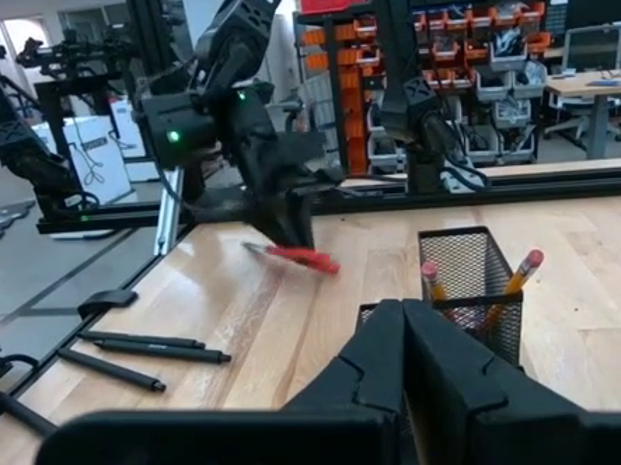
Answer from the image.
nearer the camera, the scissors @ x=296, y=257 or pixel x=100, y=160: scissors @ x=296, y=257
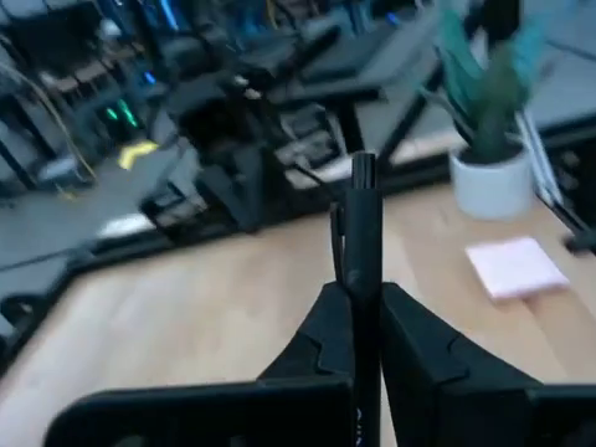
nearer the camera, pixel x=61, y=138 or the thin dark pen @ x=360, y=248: thin dark pen @ x=360, y=248
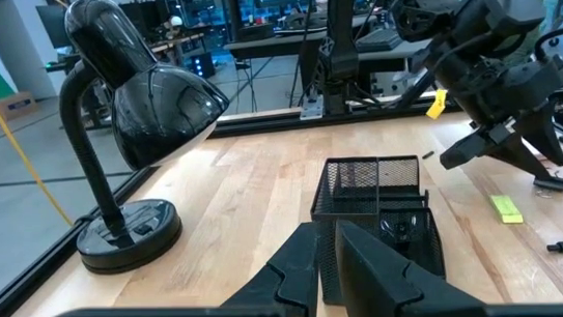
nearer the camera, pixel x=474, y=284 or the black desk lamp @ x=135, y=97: pixel x=474, y=284
